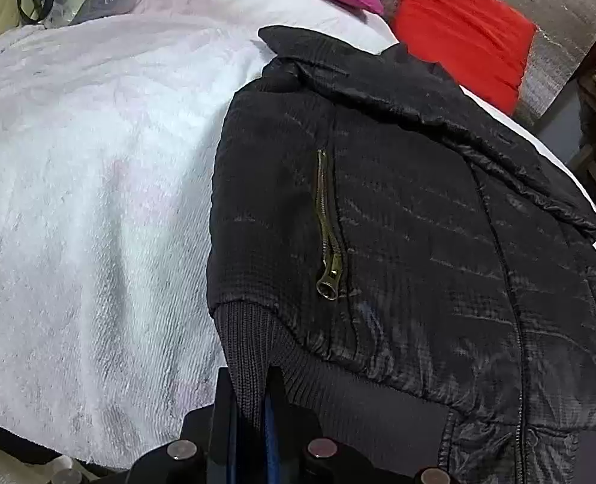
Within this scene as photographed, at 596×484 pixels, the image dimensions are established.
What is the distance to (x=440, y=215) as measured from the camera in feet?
0.946

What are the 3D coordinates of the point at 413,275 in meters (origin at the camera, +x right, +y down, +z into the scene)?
(0.076, 0.020, 0.232)

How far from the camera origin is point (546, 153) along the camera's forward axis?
750 millimetres

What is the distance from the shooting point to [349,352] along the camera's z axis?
17.7cm

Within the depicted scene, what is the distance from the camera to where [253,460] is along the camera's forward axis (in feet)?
0.308

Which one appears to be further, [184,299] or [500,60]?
[500,60]

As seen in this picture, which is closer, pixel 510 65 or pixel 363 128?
pixel 363 128

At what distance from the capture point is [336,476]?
6.7 cm

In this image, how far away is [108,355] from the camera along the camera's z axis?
14.8 centimetres

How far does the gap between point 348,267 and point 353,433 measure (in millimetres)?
96

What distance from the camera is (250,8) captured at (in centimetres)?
52.9

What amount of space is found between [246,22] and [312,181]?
0.443 metres

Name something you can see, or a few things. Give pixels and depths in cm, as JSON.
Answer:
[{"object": "black quilted jacket", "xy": [414, 243], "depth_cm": 25.4}, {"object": "white fleece blanket", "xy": [5, 206], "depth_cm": 18.0}, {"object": "brass pocket zipper", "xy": [328, 230], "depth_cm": 22.2}, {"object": "red cushion", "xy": [461, 20], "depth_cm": 75.6}]

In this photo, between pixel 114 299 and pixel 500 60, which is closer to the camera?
pixel 114 299

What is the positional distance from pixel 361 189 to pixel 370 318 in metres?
0.110

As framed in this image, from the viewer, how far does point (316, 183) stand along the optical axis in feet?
0.807

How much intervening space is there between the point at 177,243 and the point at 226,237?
0.047 m

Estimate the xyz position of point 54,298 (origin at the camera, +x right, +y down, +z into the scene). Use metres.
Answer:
(-0.123, 0.026, 0.155)
